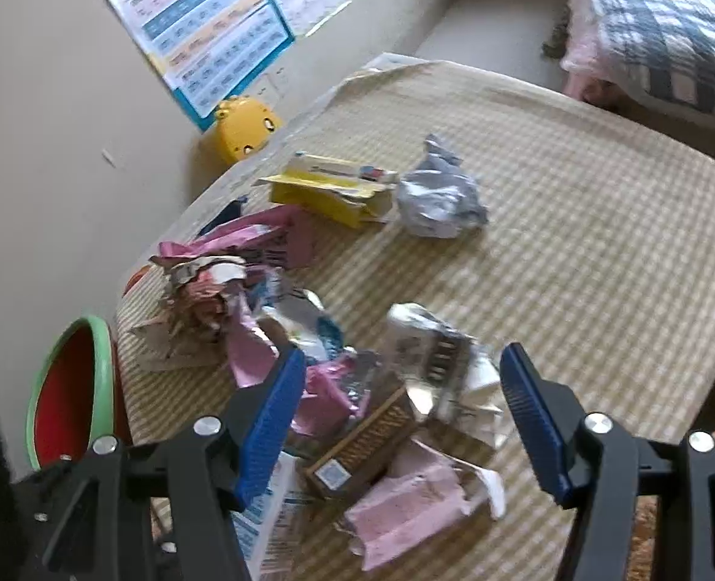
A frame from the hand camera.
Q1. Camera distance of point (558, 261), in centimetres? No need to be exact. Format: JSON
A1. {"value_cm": 24}

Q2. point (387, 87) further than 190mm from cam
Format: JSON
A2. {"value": true}

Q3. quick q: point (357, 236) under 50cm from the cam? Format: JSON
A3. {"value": true}

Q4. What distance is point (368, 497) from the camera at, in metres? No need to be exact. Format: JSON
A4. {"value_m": 0.17}

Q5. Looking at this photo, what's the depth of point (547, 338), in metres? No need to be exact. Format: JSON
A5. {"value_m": 0.22}

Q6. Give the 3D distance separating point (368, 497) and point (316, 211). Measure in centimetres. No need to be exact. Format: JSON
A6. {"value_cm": 23}

